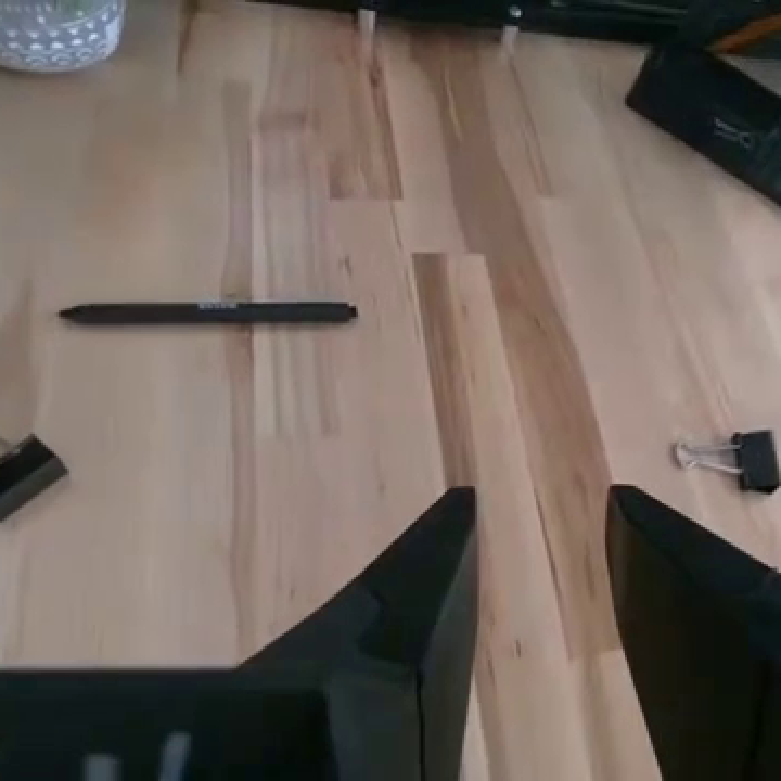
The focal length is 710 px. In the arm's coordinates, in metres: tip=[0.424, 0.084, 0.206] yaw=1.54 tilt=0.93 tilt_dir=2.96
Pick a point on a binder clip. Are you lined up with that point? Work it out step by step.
Binder clip: at (9, 478)
Where the gripper would land if lowered straight down: (404, 705)
Error right in the picture ≈ -0.167 m
Error up in the picture ≈ 0.077 m
Picture right, in the arm's axes = (cos(yaw), sin(yaw)) = (cos(1.54), sin(1.54)) = (0.031, 1.000)
Picture up, in the arm's axes = (-sin(yaw), cos(yaw)) = (-1.000, 0.031)
Move = error right · picture right + error up · picture up = -0.167 · (0.031, 1.000) + 0.077 · (-1.000, 0.031) = (-0.082, -0.165) m
Goal = tip + move = (0.424, 0.084) + (-0.082, -0.165) = (0.342, -0.081) m
Distance to move = √((-0.082)² + (-0.165)²) = 0.184 m
Lined up (within 0.02 m)? 0.184 ≥ 0.02, so no
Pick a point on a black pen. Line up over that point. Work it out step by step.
Black pen: at (194, 313)
Where the gripper would land if lowered straight down: (404, 705)
Error right in the picture ≈ -0.116 m
Error up in the picture ≈ 0.172 m
Picture right, in the arm's axes = (cos(yaw), sin(yaw)) = (cos(1.54), sin(1.54)) = (0.031, 1.000)
Picture up, in the arm's axes = (-sin(yaw), cos(yaw)) = (-1.000, 0.031)
Move = error right · picture right + error up · picture up = -0.116 · (0.031, 1.000) + 0.172 · (-1.000, 0.031) = (-0.176, -0.111) m
Goal = tip + move = (0.424, 0.084) + (-0.176, -0.111) = (0.248, -0.027) m
Distance to move = √((-0.176)² + (-0.111)²) = 0.208 m
Lined up before moving (within 0.02 m)? 0.208 ≥ 0.02, so no
